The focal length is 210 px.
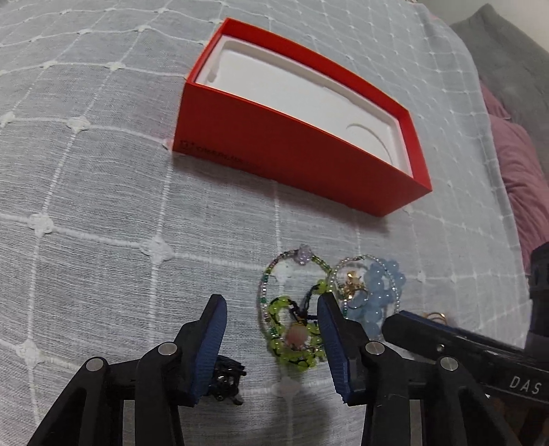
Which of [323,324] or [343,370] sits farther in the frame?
[323,324]

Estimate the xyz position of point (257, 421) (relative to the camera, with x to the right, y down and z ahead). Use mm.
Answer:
(-7, 81, 82)

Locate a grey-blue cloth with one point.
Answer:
[103, 178]

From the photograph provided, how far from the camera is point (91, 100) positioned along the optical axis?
9.4 cm

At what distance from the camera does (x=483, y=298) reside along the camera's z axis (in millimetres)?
194

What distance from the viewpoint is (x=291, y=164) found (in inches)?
4.55

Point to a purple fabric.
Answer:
(514, 154)

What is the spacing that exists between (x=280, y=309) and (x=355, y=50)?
1.087 feet

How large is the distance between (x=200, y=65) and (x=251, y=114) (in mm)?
38

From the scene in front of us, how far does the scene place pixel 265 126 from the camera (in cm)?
9.2

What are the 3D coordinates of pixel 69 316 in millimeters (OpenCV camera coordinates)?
(-79, 33, 67)

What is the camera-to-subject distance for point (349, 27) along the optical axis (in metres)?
0.306

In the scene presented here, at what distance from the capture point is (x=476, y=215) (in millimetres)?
246

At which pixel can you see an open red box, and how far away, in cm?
(274, 150), 10.7 cm

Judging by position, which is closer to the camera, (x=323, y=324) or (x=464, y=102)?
(x=323, y=324)

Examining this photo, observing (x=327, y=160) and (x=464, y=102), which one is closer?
(x=327, y=160)

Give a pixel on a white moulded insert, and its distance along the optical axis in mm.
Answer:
(291, 85), 122 mm

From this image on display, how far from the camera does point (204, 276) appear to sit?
97mm

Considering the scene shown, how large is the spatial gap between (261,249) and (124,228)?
0.060 m

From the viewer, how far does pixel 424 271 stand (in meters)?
0.156

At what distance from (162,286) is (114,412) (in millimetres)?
53

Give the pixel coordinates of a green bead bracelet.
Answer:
(291, 338)
